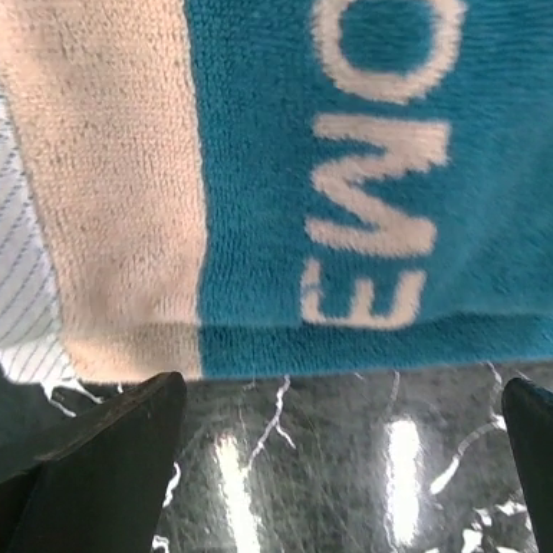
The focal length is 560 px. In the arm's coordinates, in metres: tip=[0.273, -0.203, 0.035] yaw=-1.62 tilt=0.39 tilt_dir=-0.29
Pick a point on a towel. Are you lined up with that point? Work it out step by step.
Towel: pixel (200, 237)
Going straight down, the gripper lands at: (341, 378)
Gap right in the image ~ -0.033 m
Gap up in the image ~ 0.043 m
Image right, in the arm's axes = (cos(yaw), sin(yaw)) = (cos(-1.62), sin(-1.62)) = (-0.049, -0.999)
Image up, in the arm's axes = (-sin(yaw), cos(yaw)) = (0.999, -0.049)
Move = gap right * image right + gap up * image up = -0.033 * (-0.049, -0.999) + 0.043 * (0.999, -0.049) = (0.045, 0.031) m
Goal = tip + move = (0.273, -0.203) + (0.045, 0.031) = (0.318, -0.172) m
Length of the move = sqrt(0.045**2 + 0.031**2) = 0.055 m
Lined up (within 0.02 m)? 0.055 >= 0.02, so no
